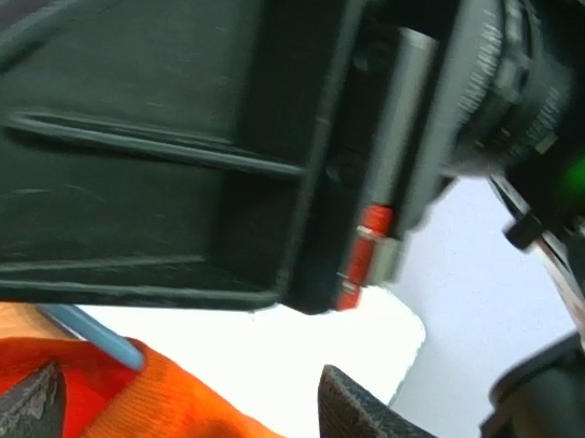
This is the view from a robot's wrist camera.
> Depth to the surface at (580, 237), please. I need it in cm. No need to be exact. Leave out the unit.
22
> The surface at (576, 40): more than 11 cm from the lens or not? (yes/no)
Yes.
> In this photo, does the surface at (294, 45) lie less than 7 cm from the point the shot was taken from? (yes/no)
No.
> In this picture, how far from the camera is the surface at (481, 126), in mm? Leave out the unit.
177
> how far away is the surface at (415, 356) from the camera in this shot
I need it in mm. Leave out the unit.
860
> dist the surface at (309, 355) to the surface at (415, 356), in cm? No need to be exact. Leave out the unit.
15
